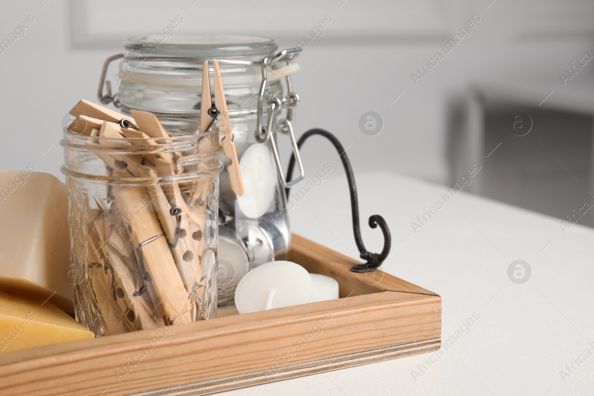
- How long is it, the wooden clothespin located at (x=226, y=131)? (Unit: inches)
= 2.7
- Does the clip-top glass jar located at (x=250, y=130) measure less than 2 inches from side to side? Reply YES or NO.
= NO
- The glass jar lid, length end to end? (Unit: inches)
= 3.2
